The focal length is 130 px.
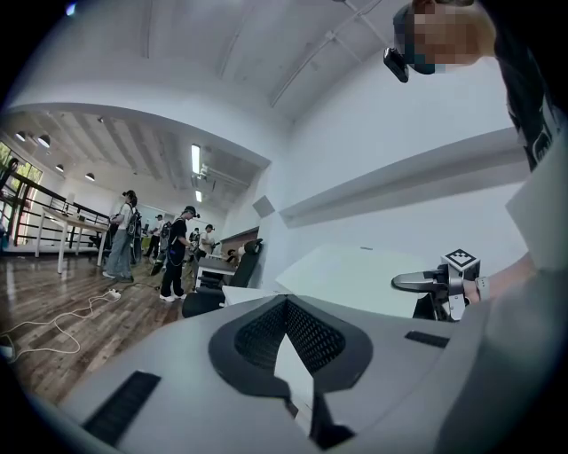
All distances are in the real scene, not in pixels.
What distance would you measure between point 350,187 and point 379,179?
18.7 cm

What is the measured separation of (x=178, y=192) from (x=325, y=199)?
6.67 meters

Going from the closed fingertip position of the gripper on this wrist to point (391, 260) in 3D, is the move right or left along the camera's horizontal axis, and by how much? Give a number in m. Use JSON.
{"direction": "right", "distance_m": 0.260}

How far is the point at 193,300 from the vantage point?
1078mm

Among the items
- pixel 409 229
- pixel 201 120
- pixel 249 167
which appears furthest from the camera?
pixel 249 167

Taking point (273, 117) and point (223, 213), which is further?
point (223, 213)

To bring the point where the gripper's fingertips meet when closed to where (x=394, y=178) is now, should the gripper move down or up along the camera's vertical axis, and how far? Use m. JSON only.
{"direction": "up", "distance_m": 0.332}

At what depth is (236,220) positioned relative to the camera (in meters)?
3.58

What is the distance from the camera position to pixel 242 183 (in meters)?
3.39

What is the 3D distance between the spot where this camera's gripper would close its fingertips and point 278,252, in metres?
1.26

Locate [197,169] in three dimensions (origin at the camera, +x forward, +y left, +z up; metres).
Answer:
(3.018, 2.283, 1.537)

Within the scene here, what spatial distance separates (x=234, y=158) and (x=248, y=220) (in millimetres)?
1607

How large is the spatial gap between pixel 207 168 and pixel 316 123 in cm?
276.1

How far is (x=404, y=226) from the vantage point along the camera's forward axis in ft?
1.80

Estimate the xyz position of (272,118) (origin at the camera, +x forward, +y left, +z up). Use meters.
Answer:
(1.637, 0.179, 1.604)

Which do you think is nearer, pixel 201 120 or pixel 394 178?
pixel 394 178

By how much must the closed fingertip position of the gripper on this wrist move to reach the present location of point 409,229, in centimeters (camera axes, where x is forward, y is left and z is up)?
(41.2, -61.0, 4.8)

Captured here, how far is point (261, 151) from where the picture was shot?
4.922 feet

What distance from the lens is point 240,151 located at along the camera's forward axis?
57.49 inches

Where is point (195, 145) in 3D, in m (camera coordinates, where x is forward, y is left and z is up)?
(2.230, 1.832, 1.706)

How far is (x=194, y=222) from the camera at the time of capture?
527.2 cm

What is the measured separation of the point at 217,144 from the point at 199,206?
5047 millimetres

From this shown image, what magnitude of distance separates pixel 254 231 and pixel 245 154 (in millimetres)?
1391

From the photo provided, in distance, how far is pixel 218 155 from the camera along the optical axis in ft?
9.18

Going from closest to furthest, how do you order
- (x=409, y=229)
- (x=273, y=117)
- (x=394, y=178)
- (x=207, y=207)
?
(x=409, y=229), (x=394, y=178), (x=273, y=117), (x=207, y=207)

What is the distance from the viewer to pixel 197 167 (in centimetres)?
291.5

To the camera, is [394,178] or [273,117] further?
[273,117]
